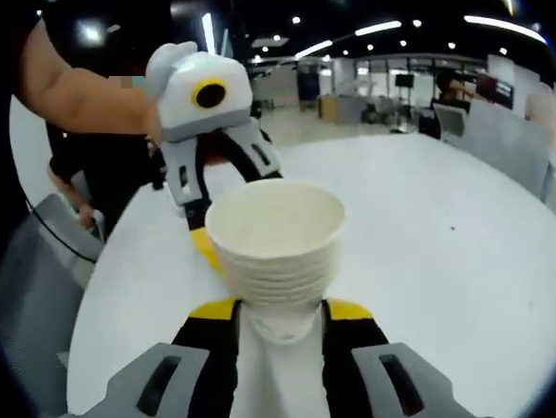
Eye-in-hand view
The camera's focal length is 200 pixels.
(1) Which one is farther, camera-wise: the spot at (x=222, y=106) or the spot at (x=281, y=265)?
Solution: the spot at (x=222, y=106)
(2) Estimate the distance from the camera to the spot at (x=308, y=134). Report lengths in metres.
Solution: around 3.90 meters
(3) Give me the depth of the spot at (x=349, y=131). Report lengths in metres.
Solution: around 3.93 meters
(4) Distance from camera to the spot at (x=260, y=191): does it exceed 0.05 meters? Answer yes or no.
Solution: yes
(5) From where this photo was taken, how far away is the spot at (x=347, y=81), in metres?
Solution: around 4.51 meters
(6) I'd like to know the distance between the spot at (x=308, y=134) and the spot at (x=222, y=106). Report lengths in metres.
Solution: around 4.09 meters
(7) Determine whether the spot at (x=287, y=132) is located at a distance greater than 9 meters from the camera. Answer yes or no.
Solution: no
